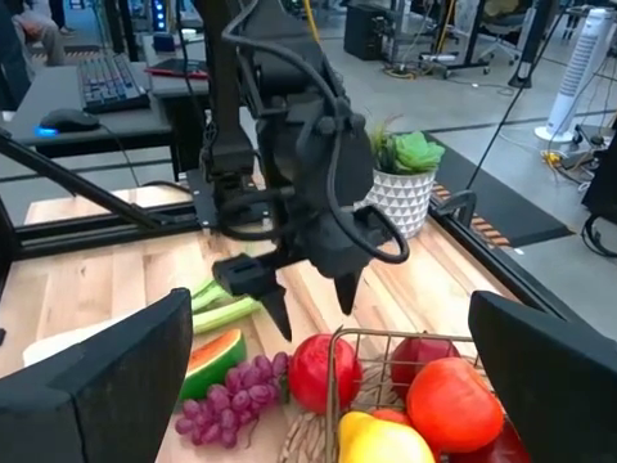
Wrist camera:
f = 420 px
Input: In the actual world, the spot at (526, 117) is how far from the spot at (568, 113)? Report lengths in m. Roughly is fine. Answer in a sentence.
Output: The estimated distance from the spot at (568, 113) to the spot at (526, 117) is 0.5 m.
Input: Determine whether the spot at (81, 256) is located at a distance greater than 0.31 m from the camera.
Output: Yes.
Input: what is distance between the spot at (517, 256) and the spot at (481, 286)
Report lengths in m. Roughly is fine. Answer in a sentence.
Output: The distance from the spot at (517, 256) to the spot at (481, 286) is 1.6 m.
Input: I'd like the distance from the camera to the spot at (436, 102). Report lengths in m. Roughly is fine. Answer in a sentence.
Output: The spot at (436, 102) sits 3.9 m from the camera.
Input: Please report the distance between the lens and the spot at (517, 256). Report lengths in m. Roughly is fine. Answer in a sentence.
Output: Relative to the camera, the spot at (517, 256) sits at a depth of 2.1 m.
